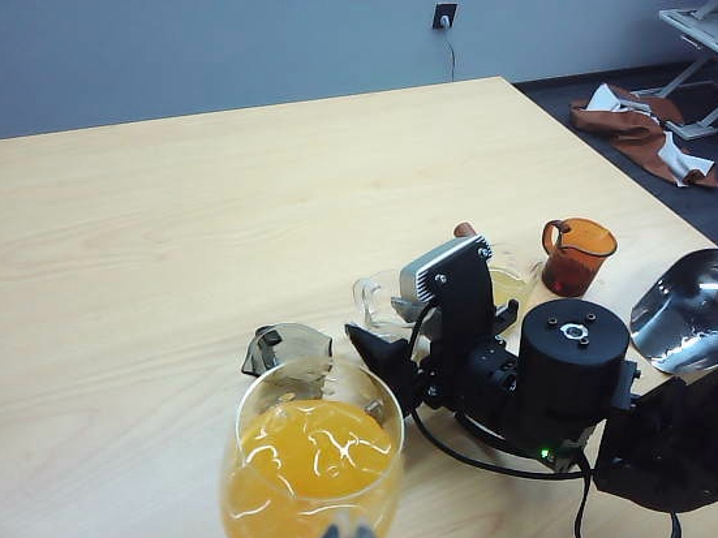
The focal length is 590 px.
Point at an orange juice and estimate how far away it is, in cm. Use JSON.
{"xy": [314, 463], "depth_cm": 24.8}
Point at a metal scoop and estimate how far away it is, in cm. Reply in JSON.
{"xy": [705, 309], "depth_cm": 60.4}
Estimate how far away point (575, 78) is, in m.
2.98
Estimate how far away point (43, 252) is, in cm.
52.7
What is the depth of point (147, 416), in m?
0.44
